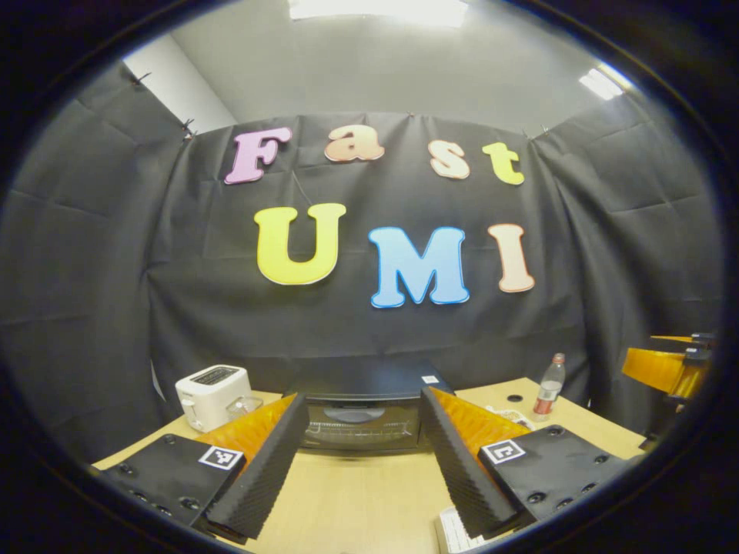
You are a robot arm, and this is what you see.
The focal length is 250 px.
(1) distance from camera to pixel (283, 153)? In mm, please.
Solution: 1004 millimeters
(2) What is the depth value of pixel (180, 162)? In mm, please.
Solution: 890 millimeters
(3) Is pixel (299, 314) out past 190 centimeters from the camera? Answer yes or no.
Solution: No
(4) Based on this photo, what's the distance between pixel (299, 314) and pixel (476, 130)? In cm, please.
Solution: 145.6 centimeters
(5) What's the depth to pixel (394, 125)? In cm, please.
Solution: 107.3 centimeters
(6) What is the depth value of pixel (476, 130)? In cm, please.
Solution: 110.1 centimeters
